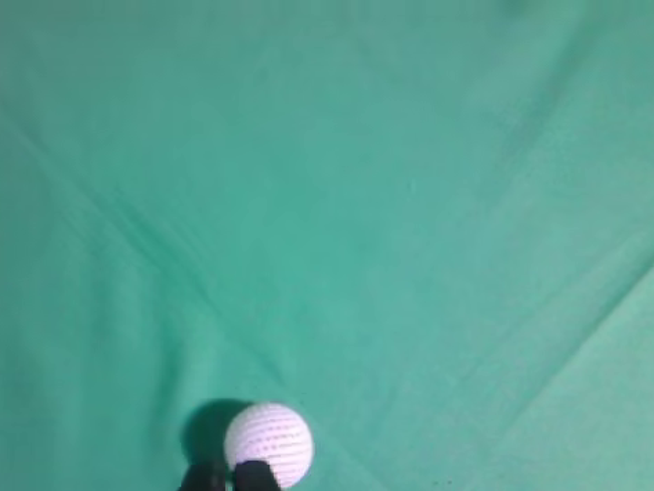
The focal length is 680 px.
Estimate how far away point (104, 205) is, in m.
0.36
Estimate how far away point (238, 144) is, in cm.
36.6
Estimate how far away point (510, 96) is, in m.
0.36
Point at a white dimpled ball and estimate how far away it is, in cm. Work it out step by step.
Position in the image: (270, 432)
Opposite edges: (230, 427), (311, 457)
Size in pixels = sqrt((311 - 230)^2 + (457 - 427)^2) = 86 px
Actual size ≈ 4.0 cm
Distance = focal length * actual size / size in pixels = 680 * 4.0 / 86 = 31.6 cm
